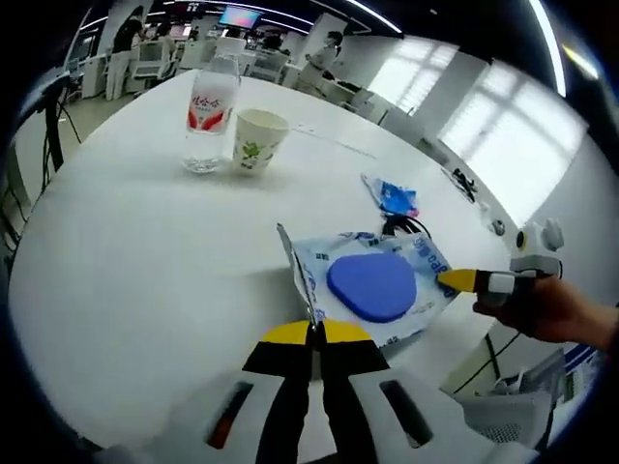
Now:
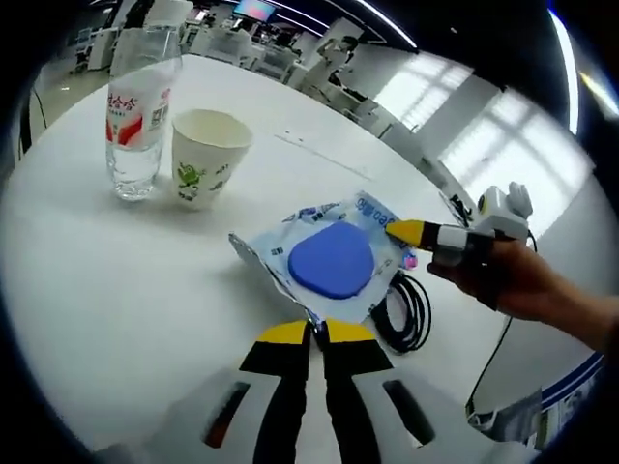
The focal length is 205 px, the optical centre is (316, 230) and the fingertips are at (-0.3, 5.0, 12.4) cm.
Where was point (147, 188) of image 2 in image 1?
[215, 163]
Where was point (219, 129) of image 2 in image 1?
[267, 119]
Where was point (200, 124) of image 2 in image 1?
[256, 116]
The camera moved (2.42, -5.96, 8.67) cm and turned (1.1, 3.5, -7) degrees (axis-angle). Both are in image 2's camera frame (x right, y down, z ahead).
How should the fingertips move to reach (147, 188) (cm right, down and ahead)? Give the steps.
Match in image 1: (215, 163)
Lens distortion: too large to triangulate
Depth ~ 14.5 cm
Right of the camera ~ -16.3 cm
Down from the camera ~ -4.0 cm
From the fingertips = (right, down, depth) - fingertips = (-16.3, -4.0, 14.5) - (-0.3, 5.0, 12.4) = (-16.0, -9.0, 2.1) cm
Between the fingers? no
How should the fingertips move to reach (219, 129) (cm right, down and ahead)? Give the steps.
Match in image 1: (267, 119)
Lens distortion: too large to triangulate
Depth ~ 16.0 cm
Right of the camera ~ -9.1 cm
Down from the camera ~ -9.5 cm
From the fingertips = (right, down, depth) - fingertips = (-9.1, -9.5, 16.0) - (-0.3, 5.0, 12.4) = (-8.8, -14.5, 3.6) cm
Between the fingers? no
